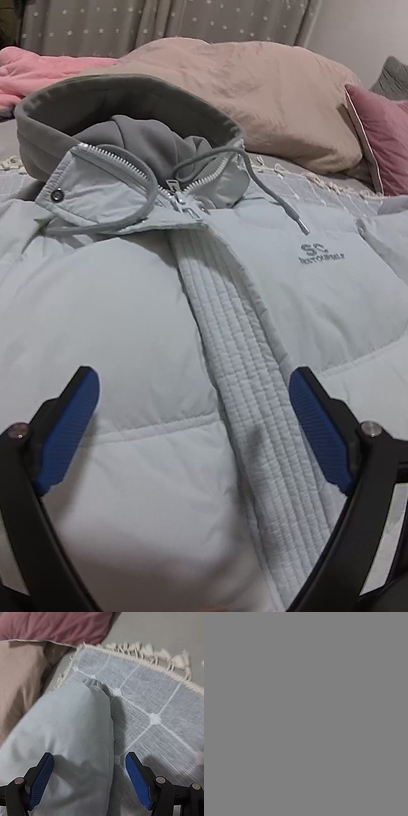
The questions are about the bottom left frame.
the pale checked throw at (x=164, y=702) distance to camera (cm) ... 16.7
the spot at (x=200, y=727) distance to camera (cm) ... 12.3
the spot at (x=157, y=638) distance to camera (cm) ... 20.6
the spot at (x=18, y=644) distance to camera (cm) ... 31.4
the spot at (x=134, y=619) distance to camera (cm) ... 26.2
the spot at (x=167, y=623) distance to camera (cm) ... 20.0
